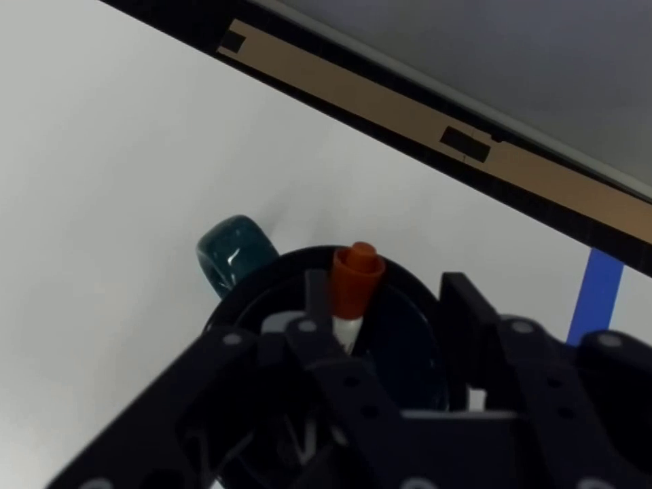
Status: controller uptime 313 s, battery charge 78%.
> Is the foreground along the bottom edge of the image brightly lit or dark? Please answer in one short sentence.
The foreground along the bottom edge is dark.
> Which is farther from the spot the photo was taken from, the marker seen at x=356, y=282 or the surface at x=602, y=208? Tell me briefly.
The surface at x=602, y=208 is the farther one.
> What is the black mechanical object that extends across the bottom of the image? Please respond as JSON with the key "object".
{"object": "gripper"}
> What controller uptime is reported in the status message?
The reported controller uptime is 313 s.
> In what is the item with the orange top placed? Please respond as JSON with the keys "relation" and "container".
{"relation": "in", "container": "dark teal mug"}
> Can you tell how far the surface at x=360, y=428 is from the camera? Tell me briefly.
It's about 8.3 cm away.
